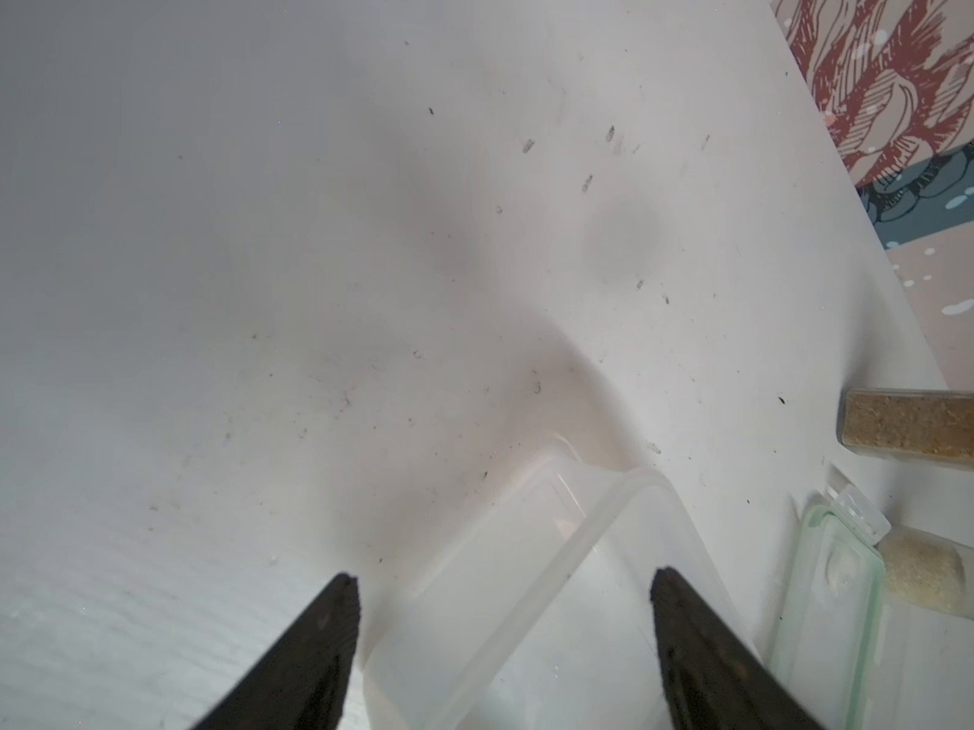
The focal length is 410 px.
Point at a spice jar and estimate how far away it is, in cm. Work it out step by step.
Pixel: (959, 429)
Edges: (948, 465), (958, 392)
Apparent size = √((958 - 948)² + (465 - 392)²) = 74 px
Physical size ≈ 5.2 cm
Depth = focal length × physical size / apparent size = 410 × 5.2 / 74 = 28.8 cm
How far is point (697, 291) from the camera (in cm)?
27.4
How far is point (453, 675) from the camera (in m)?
0.182
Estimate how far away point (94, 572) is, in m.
0.127
